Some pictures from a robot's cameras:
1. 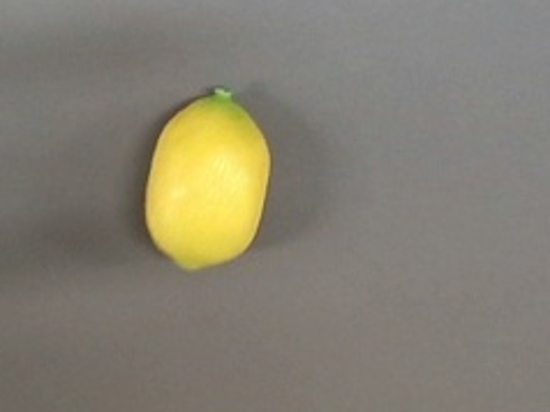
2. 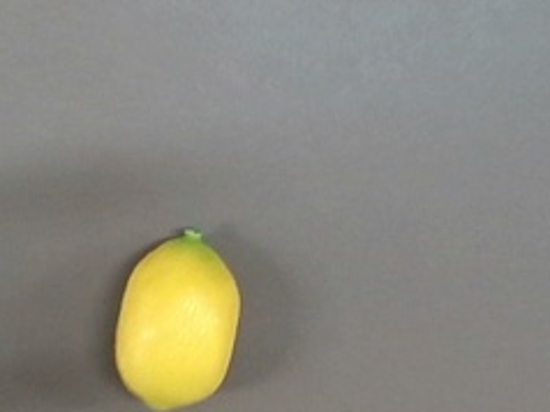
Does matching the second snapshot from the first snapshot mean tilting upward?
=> Yes.
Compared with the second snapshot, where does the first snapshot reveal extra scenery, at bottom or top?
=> Bottom.
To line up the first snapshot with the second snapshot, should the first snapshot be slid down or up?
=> Down.
